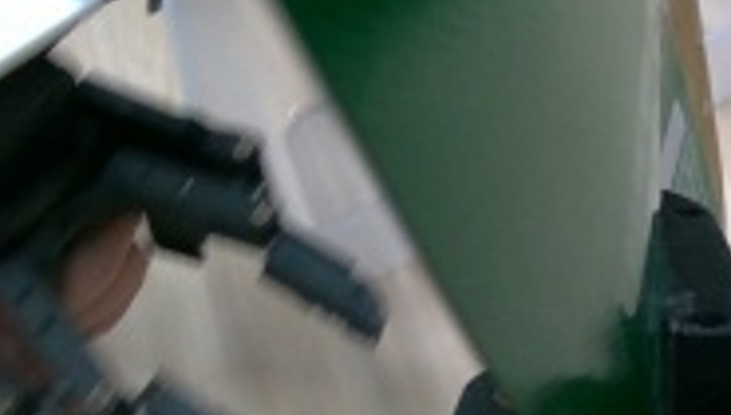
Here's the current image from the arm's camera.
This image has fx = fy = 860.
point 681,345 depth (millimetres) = 72
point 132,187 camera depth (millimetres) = 262
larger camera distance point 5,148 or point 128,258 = point 128,258
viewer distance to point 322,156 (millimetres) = 438
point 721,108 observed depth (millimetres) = 364
